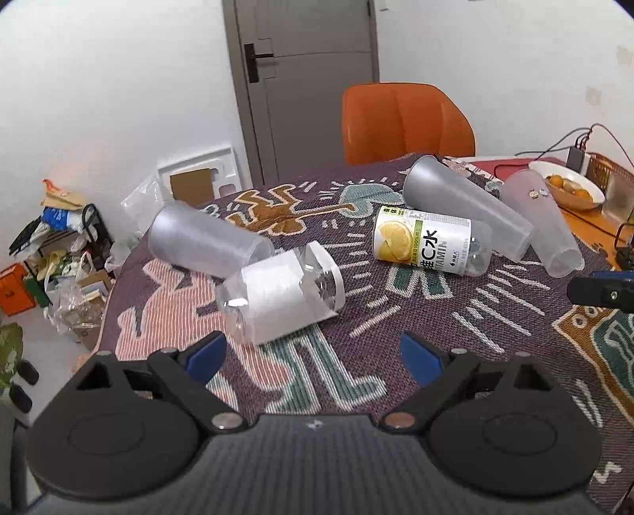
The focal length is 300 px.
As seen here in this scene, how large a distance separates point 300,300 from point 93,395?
0.609ft

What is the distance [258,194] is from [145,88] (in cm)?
132.7

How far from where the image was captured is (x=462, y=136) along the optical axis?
2.580 ft

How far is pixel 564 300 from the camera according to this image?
0.806ft

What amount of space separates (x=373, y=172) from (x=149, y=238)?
1.363ft

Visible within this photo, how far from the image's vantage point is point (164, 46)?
3.533ft

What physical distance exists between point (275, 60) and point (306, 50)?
186 mm

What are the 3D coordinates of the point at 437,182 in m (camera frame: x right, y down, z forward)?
(0.162, -0.108, 0.354)

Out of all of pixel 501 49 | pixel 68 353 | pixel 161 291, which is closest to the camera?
pixel 161 291

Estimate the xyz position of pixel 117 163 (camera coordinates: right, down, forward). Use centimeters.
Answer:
(-112.7, -57.6, 134.0)

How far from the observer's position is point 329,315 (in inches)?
10.38

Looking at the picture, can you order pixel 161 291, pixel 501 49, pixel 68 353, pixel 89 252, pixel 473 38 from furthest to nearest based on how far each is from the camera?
pixel 89 252 → pixel 68 353 → pixel 473 38 → pixel 501 49 → pixel 161 291

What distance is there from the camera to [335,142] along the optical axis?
169.8 centimetres

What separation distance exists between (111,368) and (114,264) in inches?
62.69

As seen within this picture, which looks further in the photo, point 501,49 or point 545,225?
point 501,49

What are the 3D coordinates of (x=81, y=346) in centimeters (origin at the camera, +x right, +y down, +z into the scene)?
(-119.9, 42.1, 112.1)

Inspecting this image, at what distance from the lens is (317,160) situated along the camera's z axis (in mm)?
1730

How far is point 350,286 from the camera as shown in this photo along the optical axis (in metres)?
0.31

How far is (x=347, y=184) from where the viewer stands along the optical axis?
0.51 meters

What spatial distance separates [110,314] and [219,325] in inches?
6.90

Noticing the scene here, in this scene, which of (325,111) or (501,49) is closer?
(501,49)

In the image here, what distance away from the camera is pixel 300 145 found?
1.65 m
